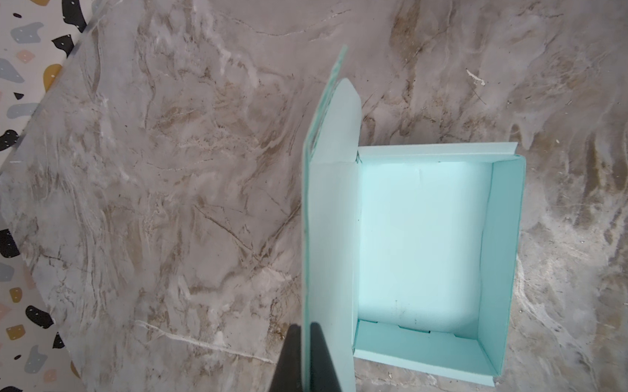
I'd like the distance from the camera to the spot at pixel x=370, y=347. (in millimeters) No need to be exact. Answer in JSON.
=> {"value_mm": 209}
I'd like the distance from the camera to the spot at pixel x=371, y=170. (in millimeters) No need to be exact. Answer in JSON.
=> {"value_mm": 232}
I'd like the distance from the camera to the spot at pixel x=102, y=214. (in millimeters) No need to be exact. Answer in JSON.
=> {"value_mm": 335}
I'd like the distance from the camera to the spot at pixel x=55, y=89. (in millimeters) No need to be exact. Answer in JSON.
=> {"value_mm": 357}
